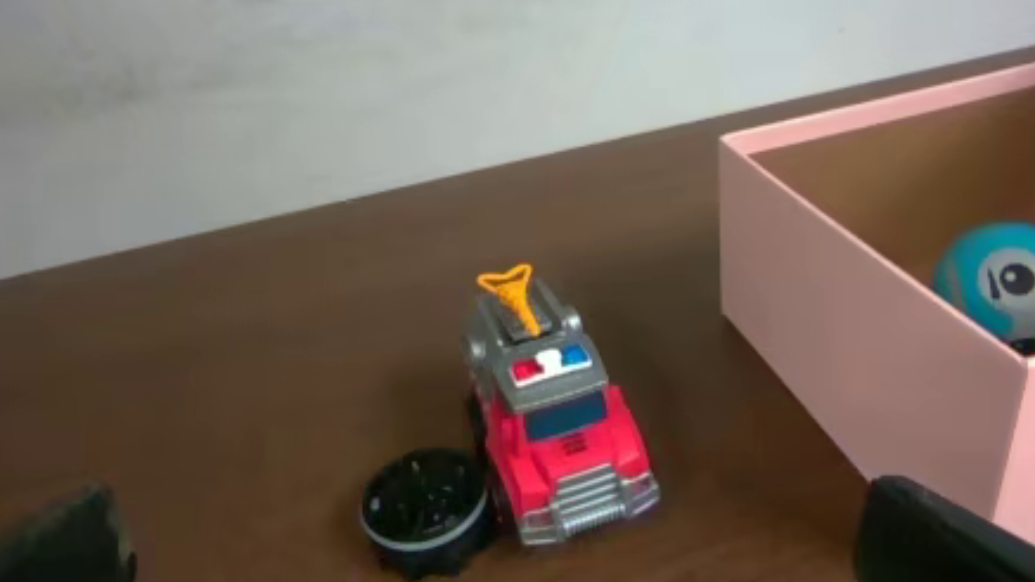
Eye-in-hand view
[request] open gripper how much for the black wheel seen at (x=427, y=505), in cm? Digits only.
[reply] 5.3
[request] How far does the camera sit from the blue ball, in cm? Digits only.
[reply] 30.7
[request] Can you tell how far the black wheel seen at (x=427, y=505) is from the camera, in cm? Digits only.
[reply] 30.5
